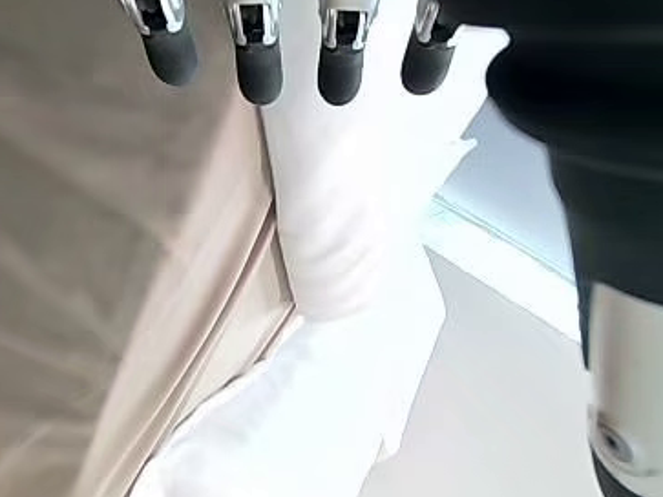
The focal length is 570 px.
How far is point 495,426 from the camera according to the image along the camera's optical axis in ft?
3.892

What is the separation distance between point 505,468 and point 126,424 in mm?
867

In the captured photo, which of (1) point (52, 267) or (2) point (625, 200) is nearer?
(2) point (625, 200)

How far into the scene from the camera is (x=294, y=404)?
26.67 inches

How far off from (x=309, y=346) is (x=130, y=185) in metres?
0.456

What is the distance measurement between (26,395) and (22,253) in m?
0.117

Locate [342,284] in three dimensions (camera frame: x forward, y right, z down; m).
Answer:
(0.525, 0.009, 0.032)

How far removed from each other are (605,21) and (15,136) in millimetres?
360

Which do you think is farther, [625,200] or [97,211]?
[97,211]

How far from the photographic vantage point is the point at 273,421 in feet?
2.114

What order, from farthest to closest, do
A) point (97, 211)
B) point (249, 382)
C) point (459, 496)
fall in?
point (459, 496) → point (249, 382) → point (97, 211)

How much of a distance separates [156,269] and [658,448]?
322 mm

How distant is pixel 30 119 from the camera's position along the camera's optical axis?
1.080 ft

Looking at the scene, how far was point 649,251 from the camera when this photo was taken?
0.197ft

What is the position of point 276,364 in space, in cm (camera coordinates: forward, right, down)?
(69.5, -6.7, 13.9)

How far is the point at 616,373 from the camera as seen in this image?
0.074 metres

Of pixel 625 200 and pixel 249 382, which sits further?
pixel 249 382

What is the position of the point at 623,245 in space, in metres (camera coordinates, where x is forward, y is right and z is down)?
(0.062, 0.032, 0.000)

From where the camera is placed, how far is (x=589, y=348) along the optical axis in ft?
0.256

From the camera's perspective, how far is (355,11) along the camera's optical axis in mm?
140

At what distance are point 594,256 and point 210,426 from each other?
0.568m

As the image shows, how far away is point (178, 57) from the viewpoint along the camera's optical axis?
6.10 inches

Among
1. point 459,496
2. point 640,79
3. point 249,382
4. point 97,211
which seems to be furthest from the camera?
point 459,496
